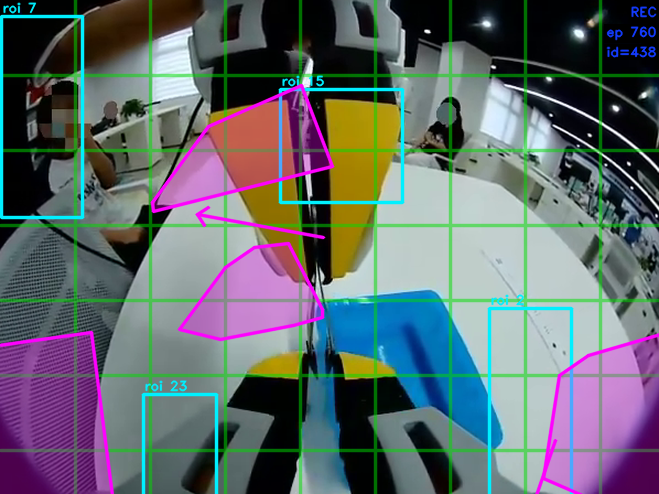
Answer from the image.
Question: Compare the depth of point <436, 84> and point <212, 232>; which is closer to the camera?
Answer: point <212, 232>

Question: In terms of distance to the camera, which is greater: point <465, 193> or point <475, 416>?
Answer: point <465, 193>

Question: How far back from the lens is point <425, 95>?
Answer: 342.8 cm

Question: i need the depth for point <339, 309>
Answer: 18.9 cm

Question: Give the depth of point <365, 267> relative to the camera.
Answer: 30.6 cm

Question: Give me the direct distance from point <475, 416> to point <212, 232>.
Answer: 39.2 cm

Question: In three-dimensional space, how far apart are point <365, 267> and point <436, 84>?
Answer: 460.0 cm

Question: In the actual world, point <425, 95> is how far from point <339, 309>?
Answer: 470.6 cm

